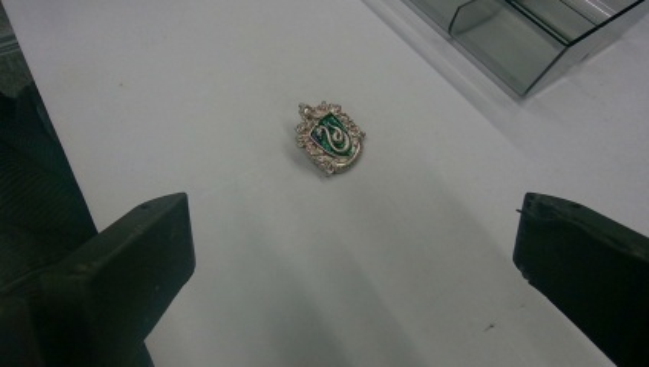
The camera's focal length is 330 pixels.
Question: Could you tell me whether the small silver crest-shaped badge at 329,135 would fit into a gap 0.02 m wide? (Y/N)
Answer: N

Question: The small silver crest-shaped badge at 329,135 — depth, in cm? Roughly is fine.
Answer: Looks like 17 cm.

